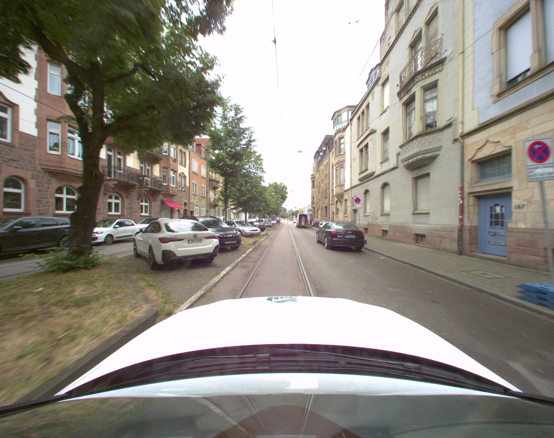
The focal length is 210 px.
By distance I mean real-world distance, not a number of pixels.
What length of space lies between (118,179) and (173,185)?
9.94 metres

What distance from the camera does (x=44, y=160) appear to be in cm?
1281

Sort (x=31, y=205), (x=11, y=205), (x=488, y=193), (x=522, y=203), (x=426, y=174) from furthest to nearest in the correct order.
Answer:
(x=11, y=205), (x=31, y=205), (x=426, y=174), (x=488, y=193), (x=522, y=203)

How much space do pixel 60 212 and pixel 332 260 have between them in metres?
18.1

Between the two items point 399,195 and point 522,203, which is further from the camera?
point 399,195

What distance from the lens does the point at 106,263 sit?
594cm

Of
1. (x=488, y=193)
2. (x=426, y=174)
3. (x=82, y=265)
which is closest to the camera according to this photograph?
(x=82, y=265)

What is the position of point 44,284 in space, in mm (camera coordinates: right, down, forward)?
(-4770, 1321, 4191)

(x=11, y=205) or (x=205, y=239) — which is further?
(x=11, y=205)

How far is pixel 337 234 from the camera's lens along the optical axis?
33.3 ft

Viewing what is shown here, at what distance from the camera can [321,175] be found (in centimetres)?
3934

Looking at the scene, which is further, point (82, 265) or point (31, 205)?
point (31, 205)

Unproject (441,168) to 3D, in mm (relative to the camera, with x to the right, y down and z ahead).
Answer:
(7153, -2151, 9230)

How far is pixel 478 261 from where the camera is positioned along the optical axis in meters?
7.01

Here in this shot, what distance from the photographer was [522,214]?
6055 millimetres

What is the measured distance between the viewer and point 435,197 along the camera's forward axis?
9631 mm

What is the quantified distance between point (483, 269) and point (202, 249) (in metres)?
8.22

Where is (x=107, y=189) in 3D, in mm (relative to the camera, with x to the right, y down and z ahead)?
(-14235, -2309, 17013)

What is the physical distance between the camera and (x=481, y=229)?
25.1ft

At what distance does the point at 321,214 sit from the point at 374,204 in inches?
928

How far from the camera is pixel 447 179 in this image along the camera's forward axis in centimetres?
889

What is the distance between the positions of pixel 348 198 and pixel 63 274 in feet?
72.6

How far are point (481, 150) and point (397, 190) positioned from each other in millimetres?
5544
